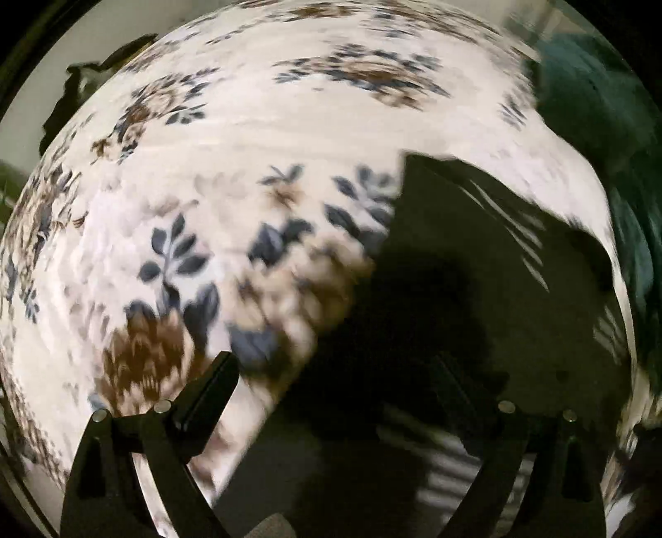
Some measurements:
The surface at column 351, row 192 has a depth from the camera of 7.1 in.
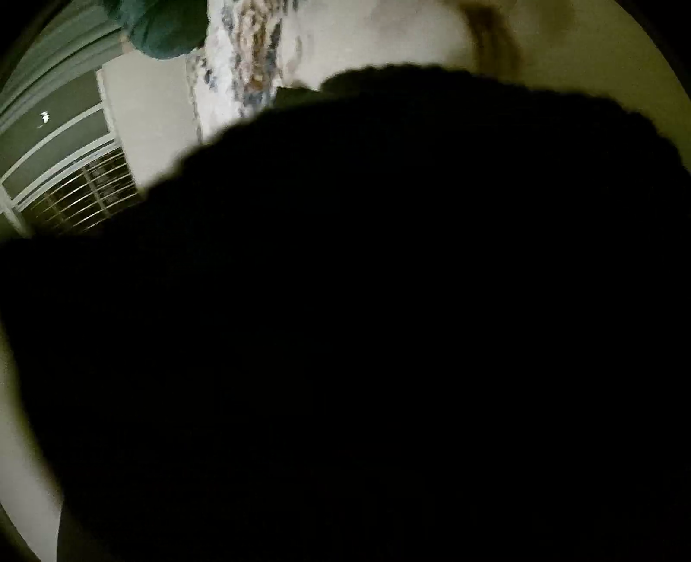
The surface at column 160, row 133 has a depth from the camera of 37.6 in.
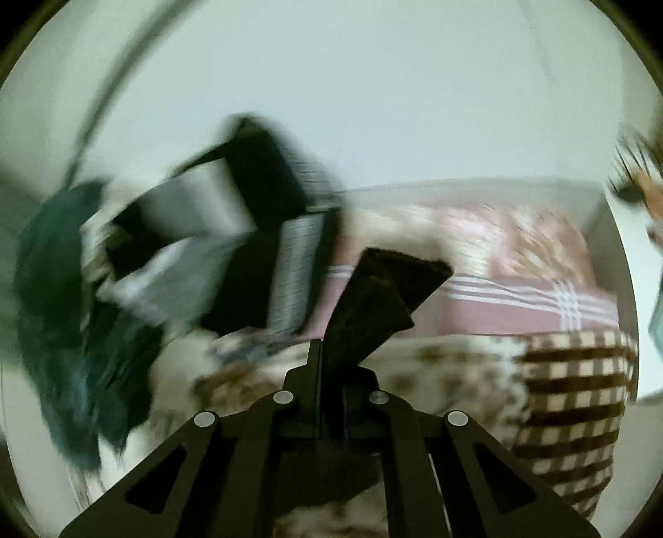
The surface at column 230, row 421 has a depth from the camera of 2.8 in.
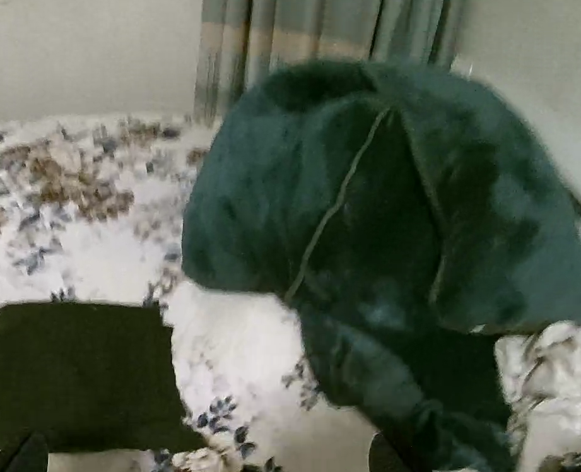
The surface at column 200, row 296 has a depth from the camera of 24.0 in.
